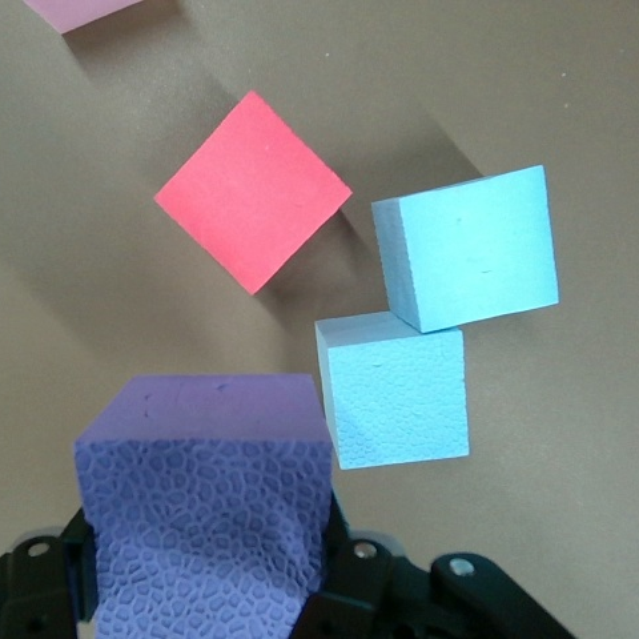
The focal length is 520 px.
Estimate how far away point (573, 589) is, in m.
0.314
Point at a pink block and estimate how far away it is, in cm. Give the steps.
Position in the image: (253, 193)
Opposite edges: (201, 244), (301, 142)
Span in pixels = sqrt((301 - 201)^2 + (244 - 142)^2) = 143 px
True span: about 6.0 cm
Depth = focal length * true span / span in pixels = 520 * 6.0 / 143 = 21.8 cm
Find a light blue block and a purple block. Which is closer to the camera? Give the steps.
Light blue block: at (466, 249), depth: about 21.9 cm
Purple block: at (207, 469), depth: about 12.2 cm
Compare the depths: 12.2 < 21.9
Closer to the camera: purple block
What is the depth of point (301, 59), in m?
0.263
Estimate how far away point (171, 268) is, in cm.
28.6
